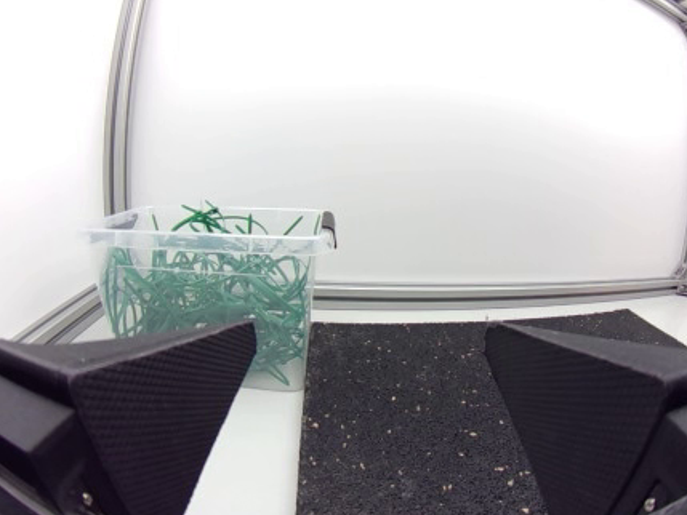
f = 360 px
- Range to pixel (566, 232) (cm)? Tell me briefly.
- It's roughly 64.1 cm from the lens.
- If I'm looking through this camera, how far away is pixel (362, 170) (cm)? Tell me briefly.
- It's roughly 59.4 cm from the lens.
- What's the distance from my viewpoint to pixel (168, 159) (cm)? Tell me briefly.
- 57.2 cm from the camera.
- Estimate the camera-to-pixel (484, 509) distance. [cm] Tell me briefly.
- Roughly 20.5 cm from the viewpoint.
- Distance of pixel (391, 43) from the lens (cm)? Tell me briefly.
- I'd say 53.4 cm.
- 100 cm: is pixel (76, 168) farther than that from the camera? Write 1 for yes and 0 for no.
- 0
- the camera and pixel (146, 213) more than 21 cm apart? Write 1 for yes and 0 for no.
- 1
